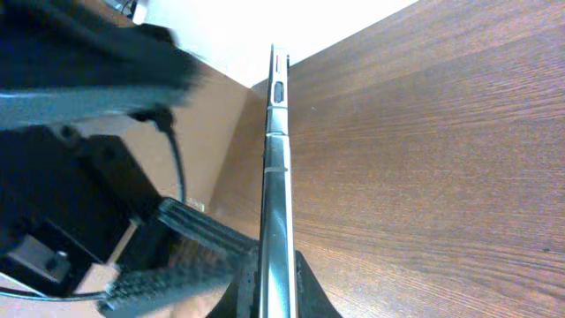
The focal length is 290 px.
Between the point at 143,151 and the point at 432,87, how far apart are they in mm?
709

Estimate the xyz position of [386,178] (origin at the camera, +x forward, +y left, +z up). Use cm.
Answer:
(39.5, -14.7, -2.8)

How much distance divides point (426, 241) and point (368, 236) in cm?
7.9

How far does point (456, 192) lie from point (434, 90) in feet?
0.490

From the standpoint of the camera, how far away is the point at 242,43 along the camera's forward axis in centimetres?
73.7

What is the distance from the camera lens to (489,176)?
0.965 ft

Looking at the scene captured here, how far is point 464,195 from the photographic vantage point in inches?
12.05

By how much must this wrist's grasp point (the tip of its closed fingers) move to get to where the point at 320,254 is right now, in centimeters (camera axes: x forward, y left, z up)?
(34.0, -6.1, -11.2)

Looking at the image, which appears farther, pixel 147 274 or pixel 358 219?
pixel 358 219

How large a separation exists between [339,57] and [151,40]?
0.587 metres

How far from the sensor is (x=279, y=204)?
0.068 metres

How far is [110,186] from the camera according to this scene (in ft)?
0.456

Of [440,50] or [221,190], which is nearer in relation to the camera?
[440,50]

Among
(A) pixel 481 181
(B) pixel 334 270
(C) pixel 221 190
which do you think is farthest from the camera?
(C) pixel 221 190

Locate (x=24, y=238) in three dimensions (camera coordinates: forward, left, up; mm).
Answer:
(114, 102, -32)

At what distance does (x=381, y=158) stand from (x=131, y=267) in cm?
35.6

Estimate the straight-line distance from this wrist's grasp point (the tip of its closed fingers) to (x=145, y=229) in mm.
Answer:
93

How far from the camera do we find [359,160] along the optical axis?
1.472 ft

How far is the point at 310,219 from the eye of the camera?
1.589 ft

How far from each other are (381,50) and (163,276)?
1.661 ft

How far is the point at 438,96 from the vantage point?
1.246 ft

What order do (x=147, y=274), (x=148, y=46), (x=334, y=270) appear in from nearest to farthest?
(x=148, y=46) < (x=147, y=274) < (x=334, y=270)

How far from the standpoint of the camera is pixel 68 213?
0.127 meters

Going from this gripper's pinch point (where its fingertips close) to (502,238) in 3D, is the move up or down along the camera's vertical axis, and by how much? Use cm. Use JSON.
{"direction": "down", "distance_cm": 4.0}

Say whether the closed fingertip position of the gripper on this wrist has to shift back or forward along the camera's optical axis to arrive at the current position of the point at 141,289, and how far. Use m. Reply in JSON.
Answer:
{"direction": "forward", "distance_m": 0.036}

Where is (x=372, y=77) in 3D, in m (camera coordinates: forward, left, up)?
(0.500, -0.161, 0.142)

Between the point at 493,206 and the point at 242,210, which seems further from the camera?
the point at 242,210
